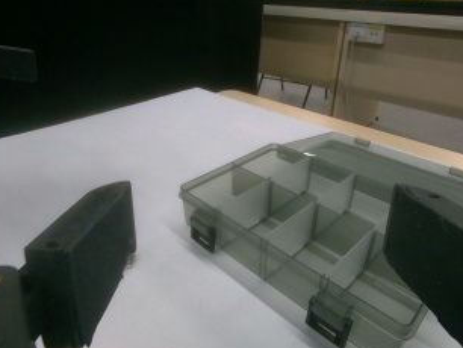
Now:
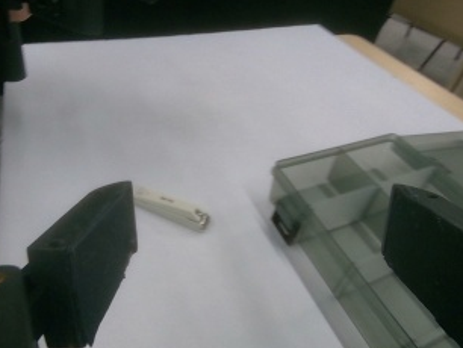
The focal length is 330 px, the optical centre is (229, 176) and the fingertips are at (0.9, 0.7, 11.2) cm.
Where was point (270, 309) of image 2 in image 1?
[209, 308]
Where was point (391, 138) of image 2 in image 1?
[273, 147]
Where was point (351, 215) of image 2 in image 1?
[259, 213]
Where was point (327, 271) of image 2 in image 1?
[250, 261]
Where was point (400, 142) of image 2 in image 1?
[282, 150]
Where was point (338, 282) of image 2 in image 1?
[259, 264]
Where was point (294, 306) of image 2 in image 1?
[230, 298]
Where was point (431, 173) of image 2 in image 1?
[310, 163]
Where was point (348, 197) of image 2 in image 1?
[247, 195]
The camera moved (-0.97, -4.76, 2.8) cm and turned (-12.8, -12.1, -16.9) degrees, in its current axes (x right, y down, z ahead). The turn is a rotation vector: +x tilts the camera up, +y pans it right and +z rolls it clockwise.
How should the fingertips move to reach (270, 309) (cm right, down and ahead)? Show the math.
In image 1: (209, 308)
Lens distortion: small
With the camera's turn undone = (209, 308) rotated by (12.8, 12.1, 16.9) degrees = (252, 228)
Parallax in y = 228 - 309 = -81 px
Pixels from centre = 228 - 176 = 52 px
Depth = (focal length * move down - pixels from centre * move ahead) / parallax = (330 * (-4.76) - 52 * 2.8) / (-81) = (-1570.8 - 145.6) / (-81) = -1716.4 / (-81) = 21.2 cm
Right of the camera = (x - centre x) * depth / focal length = (270 - 229) * 21.2 / 330 = 2.6 cm
Down from the camera = (y - centre y) * depth / focal length = (309 - 176) * 21.2 / 330 = 8.5 cm
From the fingertips = (right, down, depth) - fingertips = (2.6, 8.5, 21.2) - (0.9, 0.7, 11.2) = (1.7, 7.8, 10.0) cm
Between the fingers? no
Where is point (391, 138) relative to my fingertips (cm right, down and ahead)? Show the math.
In image 1: (273, 147)
Lens distortion: small
With the camera's turn undone = (273, 147) rotated by (12.8, 12.1, 16.9) degrees = (369, 94)
Parallax in y = 94 - 138 = -44 px
Pixels from centre = 94 - 176 = -82 px
Depth = (focal length * move down - pixels from centre * move ahead) / parallax = (330 * (-4.76) - (-82) * 2.8) / (-44) = (-1570.8 - (-229.6)) / (-44) = -1341.2 / (-44) = 30.5 cm
Right of the camera = (x - centre x) * depth / focal length = (391 - 229) * 30.5 / 330 = 15.0 cm
Down from the camera = (y - centre y) * depth / focal length = (138 - 176) * 30.5 / 330 = -3.5 cm
From the fingertips = (right, down, depth) - fingertips = (15.0, -3.5, 30.5) - (0.9, 0.7, 11.2) = (14.1, -4.2, 19.3) cm
Between the fingers? no
